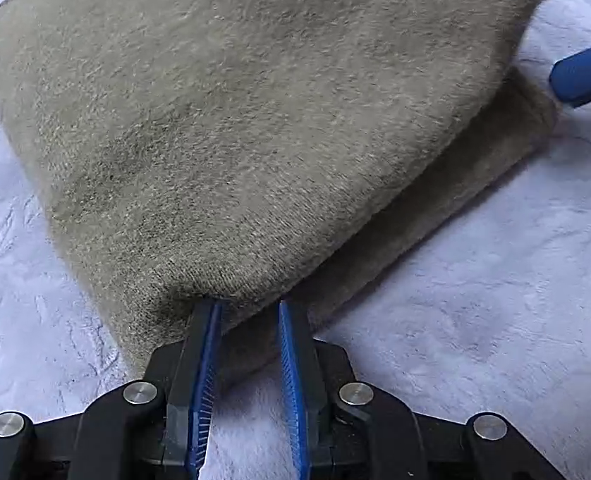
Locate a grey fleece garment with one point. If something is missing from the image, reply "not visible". column 247, row 55
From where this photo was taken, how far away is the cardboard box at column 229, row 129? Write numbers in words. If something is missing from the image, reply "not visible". not visible
